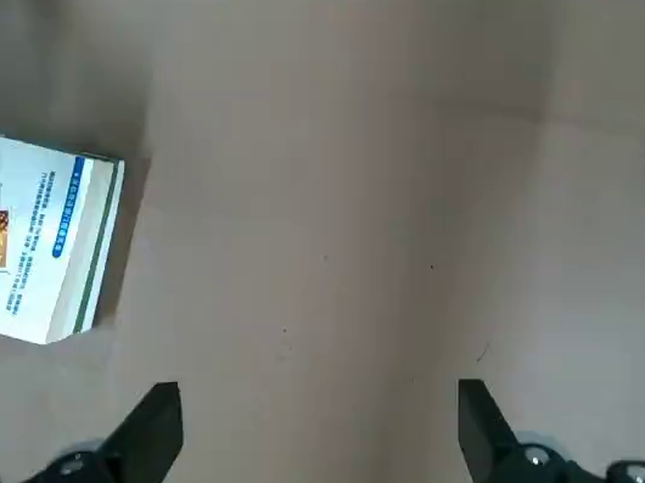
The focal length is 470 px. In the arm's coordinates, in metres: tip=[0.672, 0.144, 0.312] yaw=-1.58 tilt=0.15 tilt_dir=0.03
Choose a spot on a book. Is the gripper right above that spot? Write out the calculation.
Book: pixel (33, 258)
Where the gripper would land: (344, 286)
Offset right in the picture ≈ -0.271 m
Offset up in the picture ≈ 0.032 m
Picture right, in the arm's axes = (cos(yaw), sin(yaw)) = (cos(-1.58), sin(-1.58)) = (-0.009, -1.000)
Picture up, in the arm's axes = (-sin(yaw), cos(yaw)) = (1.000, -0.009)
Move = offset right * picture right + offset up * picture up = -0.271 * (-0.009, -1.000) + 0.032 * (1.000, -0.009) = (0.034, 0.271) m
Goal = tip + move = (0.672, 0.144) + (0.034, 0.271) = (0.706, 0.415) m
Distance to move = sqrt(0.034^2 + 0.271^2) = 0.273 m
Lined up (within 0.02 m)? 0.273 >= 0.02, so no
